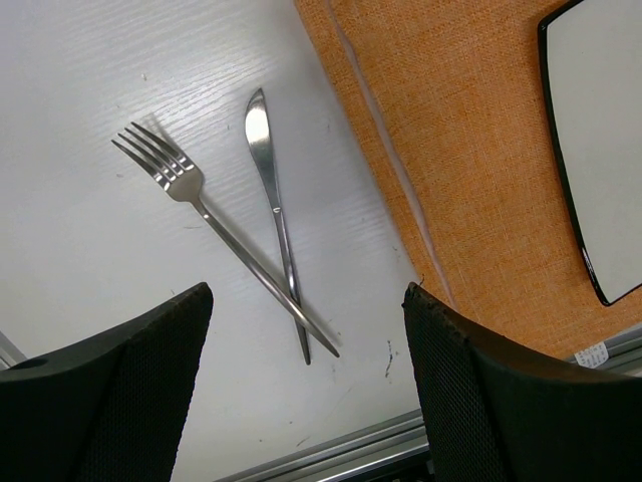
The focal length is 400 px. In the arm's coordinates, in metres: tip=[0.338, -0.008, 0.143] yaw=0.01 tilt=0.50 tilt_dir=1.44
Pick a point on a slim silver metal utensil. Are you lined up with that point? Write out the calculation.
Slim silver metal utensil: pixel (166, 163)
Where the gripper would land: (299, 196)
Offset right in the image: about -0.086 m
Offset up in the image: about 0.025 m
Image right, in the arm's axes = (cos(yaw), sin(yaw)) = (cos(0.01), sin(0.01)) = (1.000, 0.010)
Image up, in the arm's axes = (-sin(yaw), cos(yaw)) = (-0.010, 1.000)
Move = offset right * image right + offset up * image up = -0.086 * (1.000, 0.010) + 0.025 * (-0.010, 1.000) = (-0.086, 0.024) m
Target = tip + move = (0.338, -0.008) + (-0.086, 0.024) = (0.252, 0.016) m
Length of the move = sqrt((-0.086)^2 + 0.024^2) = 0.089 m
Lined up (within 0.02 m)? 0.089 >= 0.02, so no
